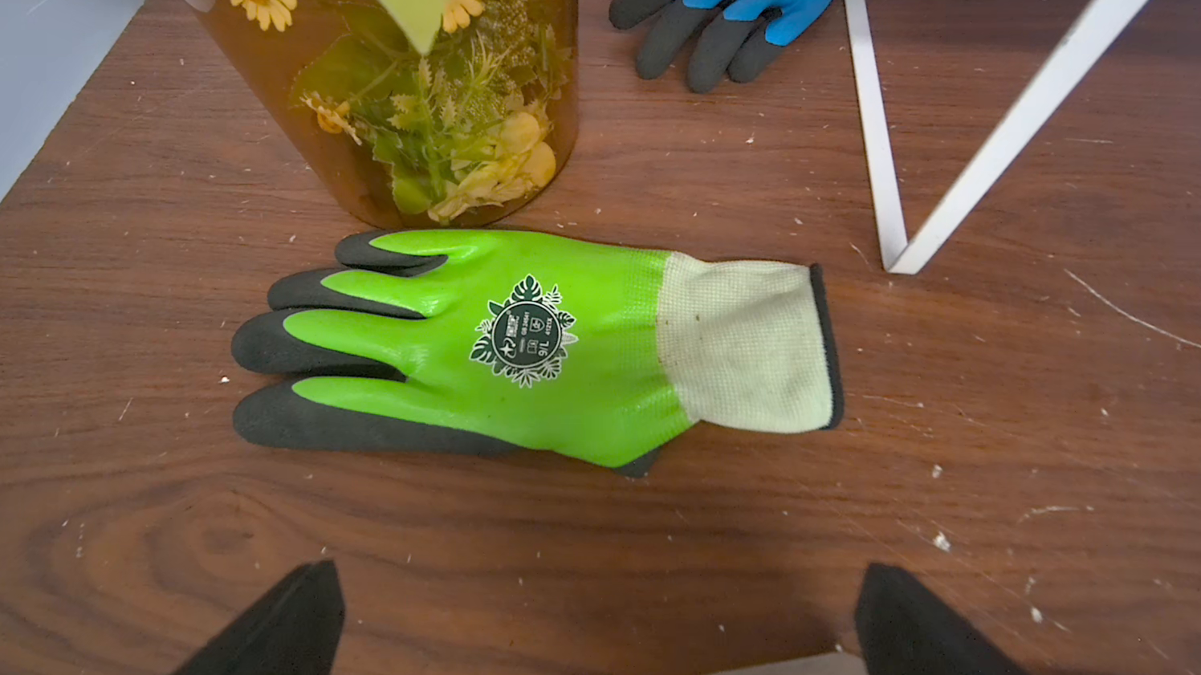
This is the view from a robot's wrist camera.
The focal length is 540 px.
<question>How wide is the green glove from the gripper's point of view?</question>
<answer>A grasp on the green glove requires a jaw opening of about 8.7 centimetres.</answer>
<question>Camera-to-vase range?</question>
<answer>The camera sees the vase at a depth of 21.6 centimetres.</answer>
<question>Whats the length of the green glove</question>
<answer>The longest side of the green glove is approximately 23.9 centimetres.</answer>
